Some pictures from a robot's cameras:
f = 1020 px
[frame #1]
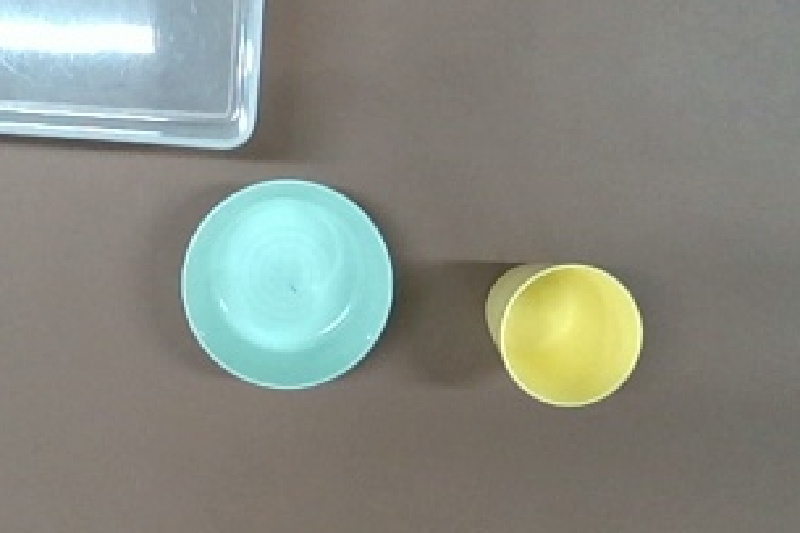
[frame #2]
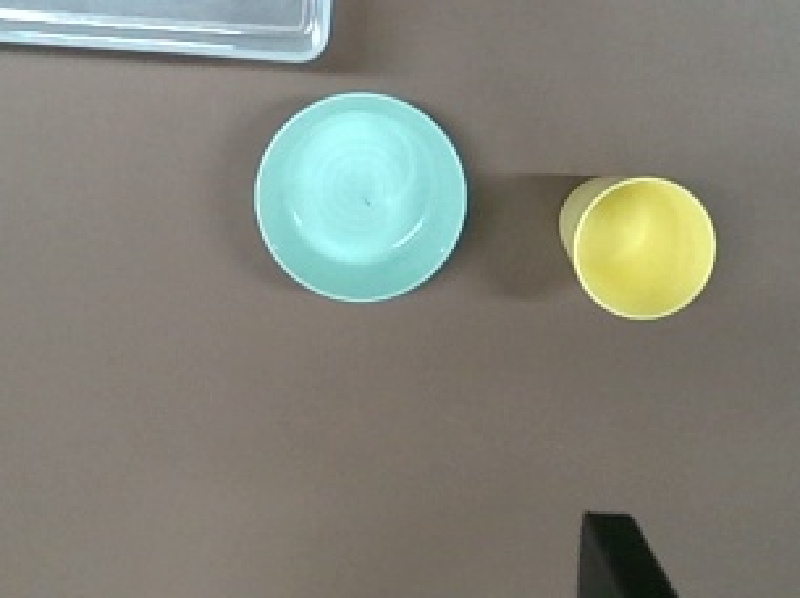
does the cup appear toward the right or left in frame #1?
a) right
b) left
a)
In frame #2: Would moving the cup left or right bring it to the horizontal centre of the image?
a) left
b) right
a)
